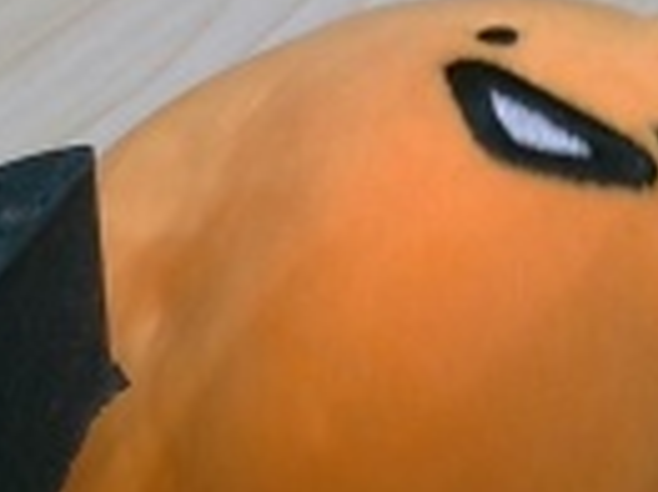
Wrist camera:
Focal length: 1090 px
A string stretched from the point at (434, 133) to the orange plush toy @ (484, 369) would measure 30 mm.
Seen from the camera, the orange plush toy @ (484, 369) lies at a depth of 99 mm.
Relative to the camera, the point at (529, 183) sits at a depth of 111 mm.
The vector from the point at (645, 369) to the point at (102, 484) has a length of 53 mm.
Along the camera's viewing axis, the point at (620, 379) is 104 mm out.
